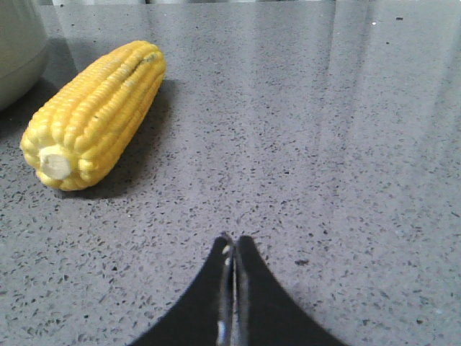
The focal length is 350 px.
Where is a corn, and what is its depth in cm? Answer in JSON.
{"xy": [94, 116], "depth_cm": 18.5}
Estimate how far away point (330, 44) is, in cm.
38.8
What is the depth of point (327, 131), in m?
0.248
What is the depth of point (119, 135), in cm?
19.8
